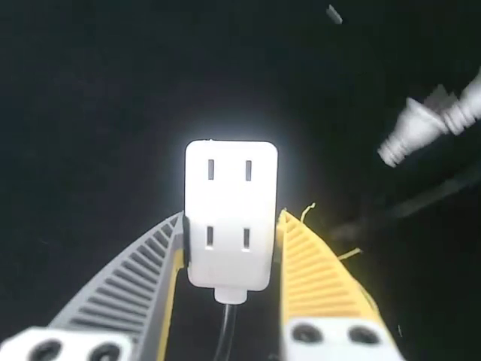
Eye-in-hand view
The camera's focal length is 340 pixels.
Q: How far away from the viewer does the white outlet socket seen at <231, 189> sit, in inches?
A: 5 inches
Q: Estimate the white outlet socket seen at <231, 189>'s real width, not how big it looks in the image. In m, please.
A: 0.03 meters
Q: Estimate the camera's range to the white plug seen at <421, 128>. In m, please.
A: 0.21 meters
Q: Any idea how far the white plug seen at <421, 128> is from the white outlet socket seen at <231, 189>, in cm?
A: 14 centimeters
